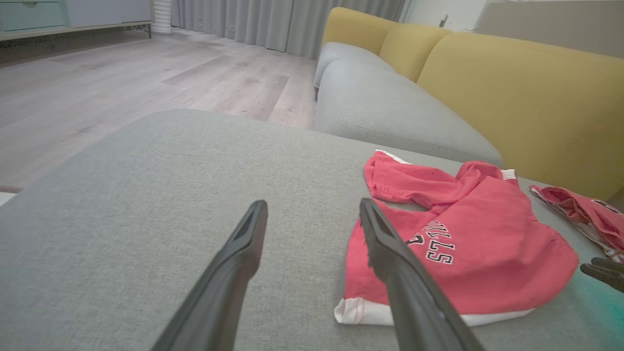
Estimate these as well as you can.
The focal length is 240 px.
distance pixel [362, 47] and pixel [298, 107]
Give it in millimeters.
About 1497 millimeters, straight-line.
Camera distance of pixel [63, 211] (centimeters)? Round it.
Approximately 21 centimeters.
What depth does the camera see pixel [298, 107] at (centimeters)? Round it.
The depth is 168 centimeters.
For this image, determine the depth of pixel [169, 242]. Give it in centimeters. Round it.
20 centimeters or so.
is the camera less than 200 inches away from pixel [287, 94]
Yes
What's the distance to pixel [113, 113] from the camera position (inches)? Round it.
The camera is 42 inches from pixel [113, 113].
